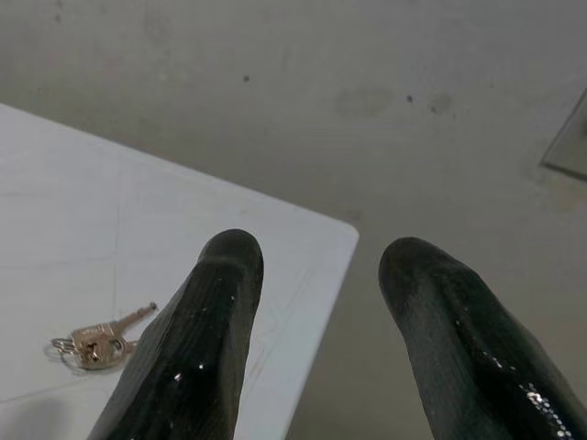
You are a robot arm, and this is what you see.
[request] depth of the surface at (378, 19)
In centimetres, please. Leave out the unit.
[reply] 44
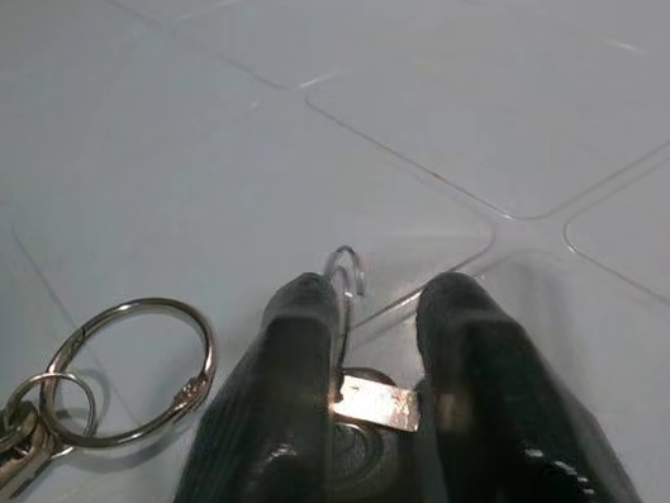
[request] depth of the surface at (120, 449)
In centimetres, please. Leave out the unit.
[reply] 10
